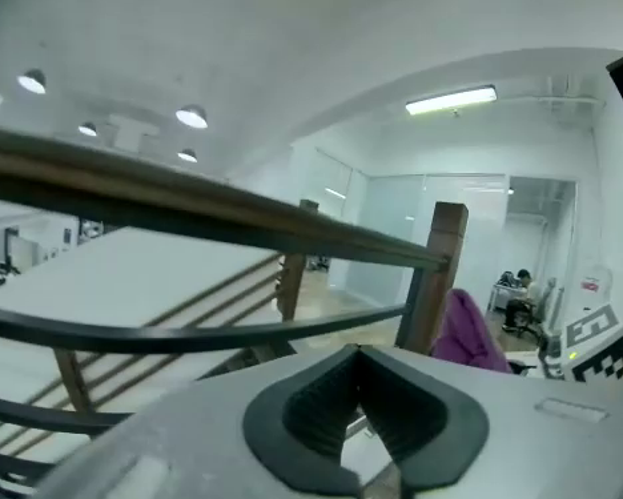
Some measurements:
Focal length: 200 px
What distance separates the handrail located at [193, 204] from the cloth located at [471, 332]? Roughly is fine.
around 0.35 meters
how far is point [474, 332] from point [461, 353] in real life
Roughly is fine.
around 0.03 meters
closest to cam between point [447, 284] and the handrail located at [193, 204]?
the handrail located at [193, 204]
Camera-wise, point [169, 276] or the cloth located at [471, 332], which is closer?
the cloth located at [471, 332]
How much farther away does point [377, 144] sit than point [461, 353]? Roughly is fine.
around 3.35 meters
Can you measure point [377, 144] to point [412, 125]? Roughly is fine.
around 0.78 meters
